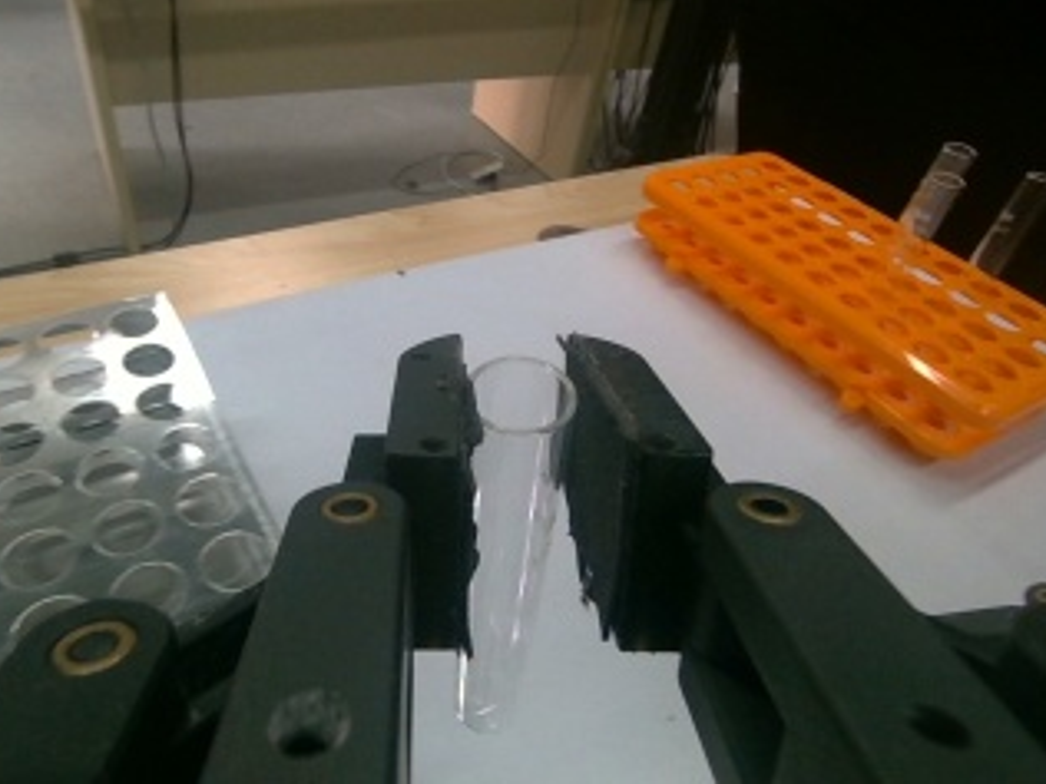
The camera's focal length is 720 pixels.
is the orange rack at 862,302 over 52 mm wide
Yep
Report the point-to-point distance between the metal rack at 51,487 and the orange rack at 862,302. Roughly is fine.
Measured in 3D, the distance from the metal rack at 51,487 to the orange rack at 862,302 is 387 mm.
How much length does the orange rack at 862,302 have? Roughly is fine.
The longest side of the orange rack at 862,302 is approximately 239 mm.
